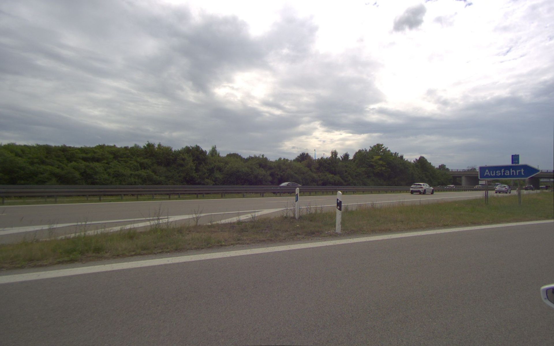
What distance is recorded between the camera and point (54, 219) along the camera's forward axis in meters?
8.50

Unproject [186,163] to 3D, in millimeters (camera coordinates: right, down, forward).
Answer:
(-12977, -1565, 39790)

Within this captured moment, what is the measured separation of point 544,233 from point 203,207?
38.5 ft

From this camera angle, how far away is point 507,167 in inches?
785

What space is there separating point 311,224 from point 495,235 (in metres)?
4.89

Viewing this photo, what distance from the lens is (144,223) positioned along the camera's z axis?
7973 mm

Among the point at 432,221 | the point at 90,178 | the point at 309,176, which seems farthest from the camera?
the point at 309,176

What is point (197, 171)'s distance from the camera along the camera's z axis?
3997 cm

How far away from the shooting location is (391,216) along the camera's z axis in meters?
10.8

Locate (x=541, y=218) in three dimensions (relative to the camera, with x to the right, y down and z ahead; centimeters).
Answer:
(979, 156, 1061)

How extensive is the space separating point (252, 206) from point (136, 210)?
194 inches

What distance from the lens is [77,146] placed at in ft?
114

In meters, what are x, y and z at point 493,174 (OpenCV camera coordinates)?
(15.52, -0.08, 20.56)

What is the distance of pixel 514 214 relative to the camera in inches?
477

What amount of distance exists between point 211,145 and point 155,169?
53.4ft

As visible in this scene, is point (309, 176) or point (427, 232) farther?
point (309, 176)

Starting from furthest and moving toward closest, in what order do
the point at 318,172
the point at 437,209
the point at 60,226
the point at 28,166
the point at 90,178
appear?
1. the point at 318,172
2. the point at 90,178
3. the point at 28,166
4. the point at 437,209
5. the point at 60,226

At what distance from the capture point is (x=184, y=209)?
1136cm

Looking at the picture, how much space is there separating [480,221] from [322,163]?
5664cm

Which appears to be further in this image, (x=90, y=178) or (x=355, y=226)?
(x=90, y=178)

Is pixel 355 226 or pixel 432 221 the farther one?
pixel 432 221

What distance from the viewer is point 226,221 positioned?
8411 millimetres

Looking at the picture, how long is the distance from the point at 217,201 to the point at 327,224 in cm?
957
